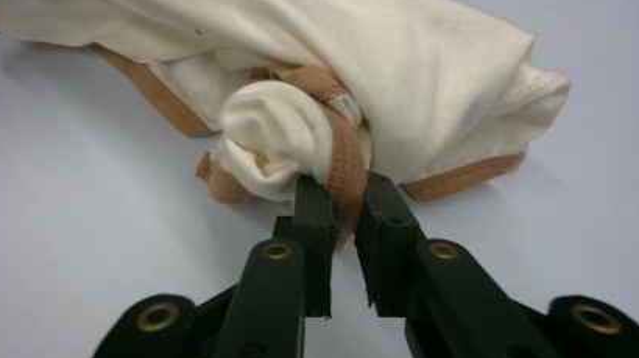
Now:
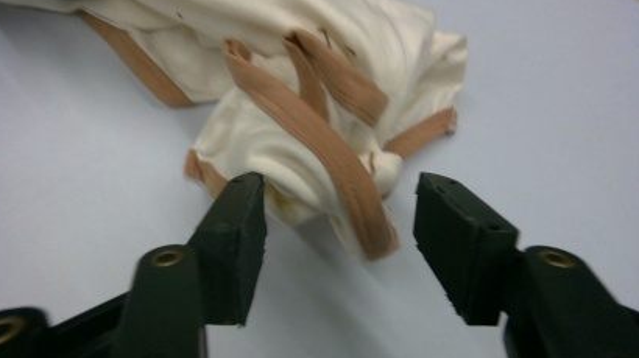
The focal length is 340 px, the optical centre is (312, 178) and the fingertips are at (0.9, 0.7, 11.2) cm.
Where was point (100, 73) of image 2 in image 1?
[118, 108]
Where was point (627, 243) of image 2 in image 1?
out of view
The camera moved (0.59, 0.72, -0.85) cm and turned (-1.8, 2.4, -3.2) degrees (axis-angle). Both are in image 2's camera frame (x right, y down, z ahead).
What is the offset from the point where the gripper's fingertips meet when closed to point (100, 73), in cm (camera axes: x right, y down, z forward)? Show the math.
In image 1: (118, 108)
Lens distortion: small
With the camera's turn undone = (118, 108) rotated by (1.8, -2.4, 3.2) degrees = (102, 83)
Disparity in y = 83 - 73 = 10 px
Pixels from centre = 83 - 178 = -95 px
Depth = (focal length * move down - pixels from centre * move ahead) / disparity = (340 * 0.72 - (-95) * (-0.85)) / 10 = (244.8 - 80.75) / 10 = 164.05 / 10 = 16.4 cm
Right of the camera = (x - centre x) * depth / focal length = (100 - 312) * 16.4 / 340 = -10.2 cm
Down from the camera = (y - centre y) * depth / focal length = (73 - 178) * 16.4 / 340 = -5.1 cm
Offset = (right, down, depth) - fingertips = (-10.2, -5.1, 16.4) - (0.9, 0.7, 11.2) = (-11.1, -5.8, 5.2) cm
Between the fingers? no
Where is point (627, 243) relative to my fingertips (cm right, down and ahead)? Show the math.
In image 1: out of view, so can't triangulate
Depth: about 18.1 cm
Right of the camera = (x - centre x) * depth / focal length = (627 - 312) * 18.1 / 340 = 16.8 cm
Down from the camera = (y - centre y) * depth / focal length = (243 - 178) * 18.1 / 340 = 3.5 cm
Offset = (right, down, depth) - fingertips = (16.8, 3.5, 18.1) - (0.9, 0.7, 11.2) = (15.9, 2.8, 6.9) cm
Between the fingers? no
